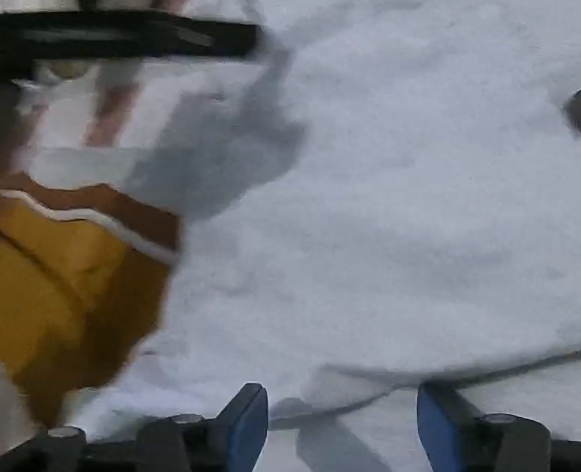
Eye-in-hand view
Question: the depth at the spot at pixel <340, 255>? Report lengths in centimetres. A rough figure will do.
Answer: The distance from the camera to the spot at pixel <340, 255> is 19 centimetres.

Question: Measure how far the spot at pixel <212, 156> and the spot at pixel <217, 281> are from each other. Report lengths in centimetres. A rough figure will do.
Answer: The segment joining the spot at pixel <212, 156> and the spot at pixel <217, 281> has a length of 8 centimetres.

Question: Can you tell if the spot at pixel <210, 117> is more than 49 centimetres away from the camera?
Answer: no

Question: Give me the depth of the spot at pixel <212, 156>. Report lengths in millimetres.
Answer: The camera sees the spot at pixel <212, 156> at a depth of 287 millimetres.

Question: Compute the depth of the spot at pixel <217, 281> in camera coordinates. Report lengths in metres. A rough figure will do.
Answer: The depth of the spot at pixel <217, 281> is 0.23 metres.

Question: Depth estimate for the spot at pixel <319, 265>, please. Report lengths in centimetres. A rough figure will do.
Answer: The camera sees the spot at pixel <319, 265> at a depth of 20 centimetres.

